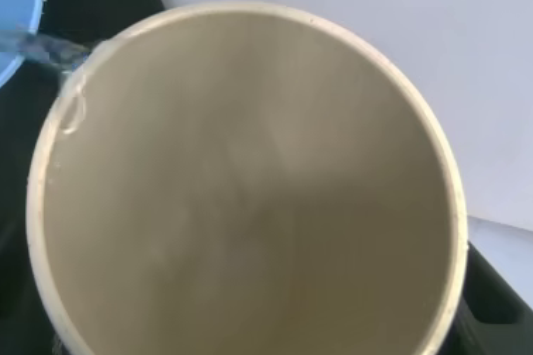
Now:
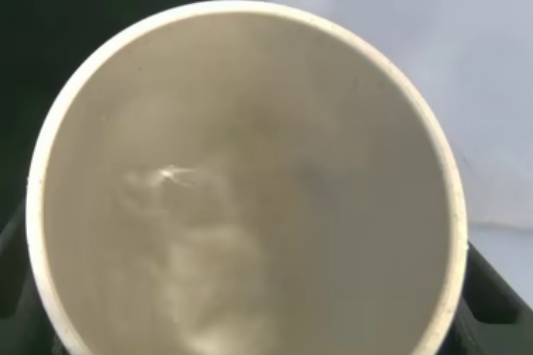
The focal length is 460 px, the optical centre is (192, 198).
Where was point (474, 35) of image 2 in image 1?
out of view
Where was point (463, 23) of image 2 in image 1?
out of view
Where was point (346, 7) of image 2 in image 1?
out of view
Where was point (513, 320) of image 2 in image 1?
on the gripper
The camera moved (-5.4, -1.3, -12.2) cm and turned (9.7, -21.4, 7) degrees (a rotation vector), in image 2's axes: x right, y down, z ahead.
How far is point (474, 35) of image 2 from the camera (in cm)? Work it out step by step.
Match in image 1: out of view, so can't triangulate
Depth by eye ~ 35.2 cm
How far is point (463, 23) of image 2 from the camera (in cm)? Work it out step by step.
Match in image 1: out of view, so can't triangulate
Depth by eye ~ 35.1 cm
